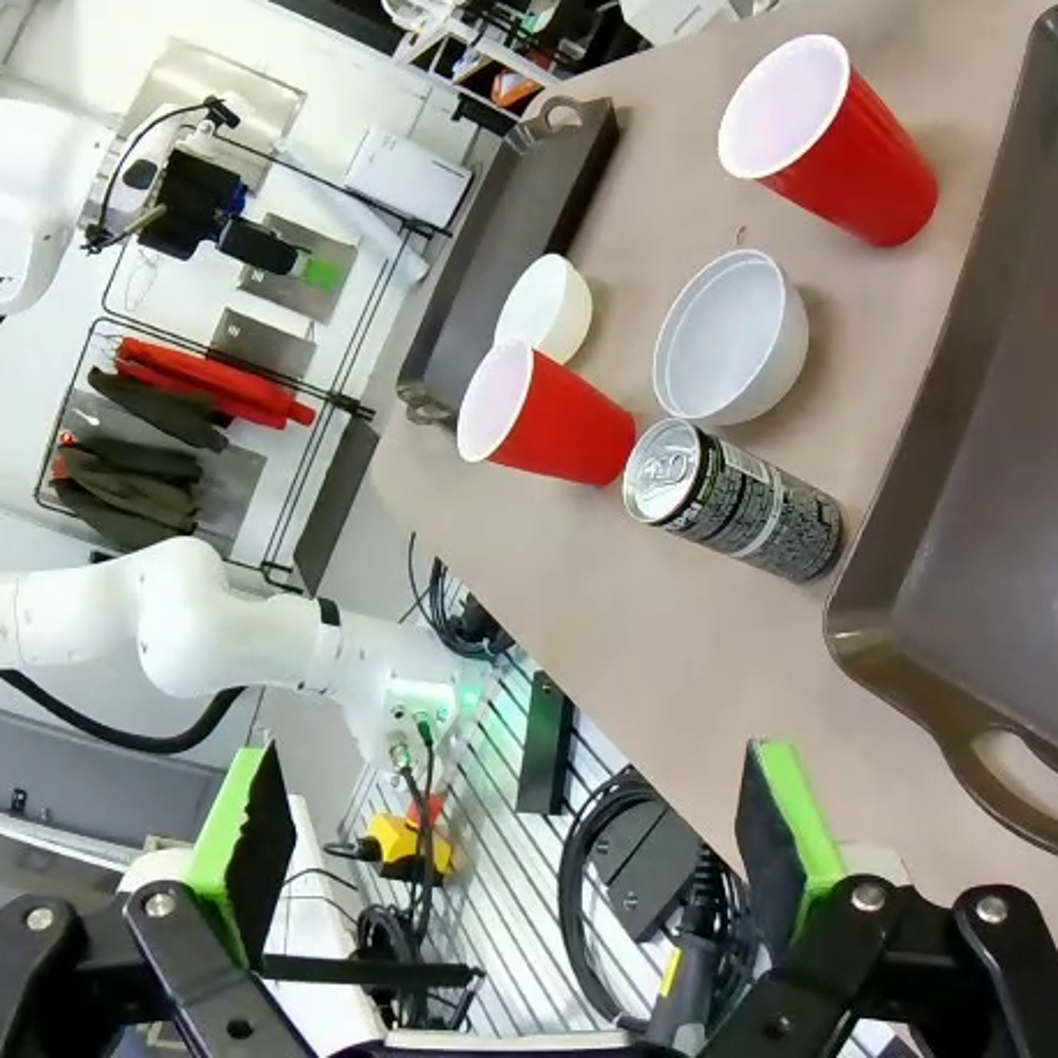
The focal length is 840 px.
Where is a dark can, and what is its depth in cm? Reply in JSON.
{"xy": [733, 502], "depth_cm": 37.8}
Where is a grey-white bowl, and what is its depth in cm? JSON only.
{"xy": [733, 331], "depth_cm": 52.8}
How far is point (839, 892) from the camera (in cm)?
9.4
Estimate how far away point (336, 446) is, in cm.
444.8
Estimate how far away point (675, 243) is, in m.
0.64
